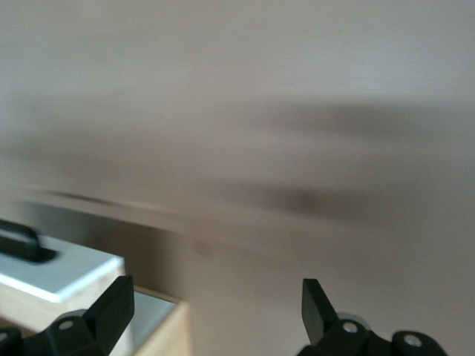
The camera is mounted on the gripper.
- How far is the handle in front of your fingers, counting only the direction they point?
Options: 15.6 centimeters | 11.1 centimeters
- 15.6 centimeters
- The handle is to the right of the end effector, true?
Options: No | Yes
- No
